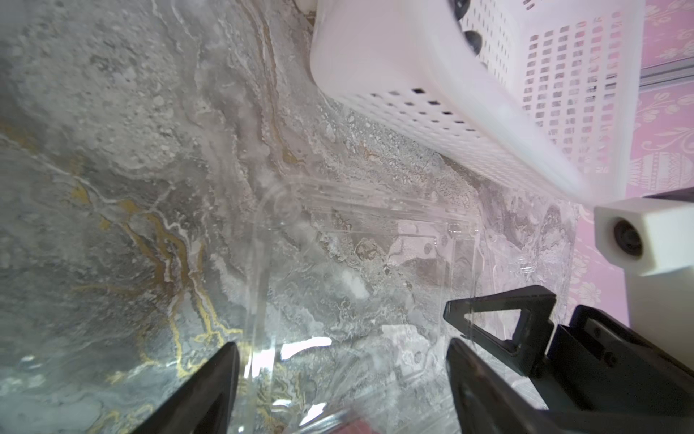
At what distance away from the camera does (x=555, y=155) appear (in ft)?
0.342

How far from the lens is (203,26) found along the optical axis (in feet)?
0.383

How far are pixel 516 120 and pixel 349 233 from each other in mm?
117

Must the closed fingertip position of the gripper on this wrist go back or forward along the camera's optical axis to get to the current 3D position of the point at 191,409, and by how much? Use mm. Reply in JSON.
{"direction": "back", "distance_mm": 29}

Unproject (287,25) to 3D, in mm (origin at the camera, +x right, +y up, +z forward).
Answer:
(-33, 102, 140)

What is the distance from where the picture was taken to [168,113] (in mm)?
111

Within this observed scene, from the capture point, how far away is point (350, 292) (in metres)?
0.179

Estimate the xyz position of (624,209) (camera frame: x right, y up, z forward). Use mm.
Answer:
(151, 2, 131)

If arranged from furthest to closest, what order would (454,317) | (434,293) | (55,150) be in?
1. (434,293)
2. (454,317)
3. (55,150)

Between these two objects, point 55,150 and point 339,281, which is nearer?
point 55,150

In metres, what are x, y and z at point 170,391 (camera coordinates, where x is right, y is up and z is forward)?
(-0.084, -0.080, 0.117)

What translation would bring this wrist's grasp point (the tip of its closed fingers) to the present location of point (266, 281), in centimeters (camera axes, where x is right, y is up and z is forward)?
(-4.5, 1.3, 4.7)

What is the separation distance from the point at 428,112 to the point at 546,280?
0.505 m

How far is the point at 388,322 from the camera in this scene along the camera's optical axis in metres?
0.206

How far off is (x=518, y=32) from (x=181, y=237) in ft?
1.359

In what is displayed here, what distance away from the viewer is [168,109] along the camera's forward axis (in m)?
0.111

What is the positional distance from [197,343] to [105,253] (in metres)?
0.057

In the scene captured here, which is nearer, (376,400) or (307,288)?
(307,288)

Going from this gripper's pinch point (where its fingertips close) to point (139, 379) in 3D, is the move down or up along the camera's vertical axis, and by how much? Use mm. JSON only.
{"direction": "down", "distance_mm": 20}

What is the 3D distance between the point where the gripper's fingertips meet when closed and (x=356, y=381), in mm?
118

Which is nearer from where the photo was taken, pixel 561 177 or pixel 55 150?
pixel 55 150

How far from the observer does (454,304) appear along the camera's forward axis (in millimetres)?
193

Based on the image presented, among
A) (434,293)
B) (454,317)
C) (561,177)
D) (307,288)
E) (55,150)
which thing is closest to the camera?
(55,150)

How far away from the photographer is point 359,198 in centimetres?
17.9

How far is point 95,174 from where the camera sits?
98mm

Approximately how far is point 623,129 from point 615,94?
1.41 inches

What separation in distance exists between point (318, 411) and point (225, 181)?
15.7 centimetres
